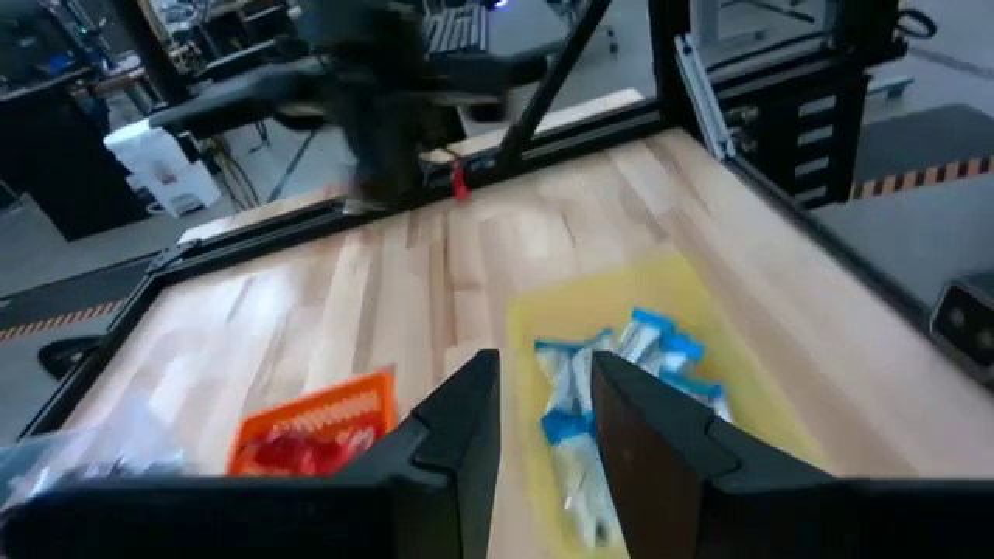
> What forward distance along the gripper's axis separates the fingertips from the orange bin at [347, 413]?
21 centimetres
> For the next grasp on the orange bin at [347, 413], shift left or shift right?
left
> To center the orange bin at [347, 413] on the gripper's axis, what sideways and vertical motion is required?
left: 12 centimetres and down: 15 centimetres
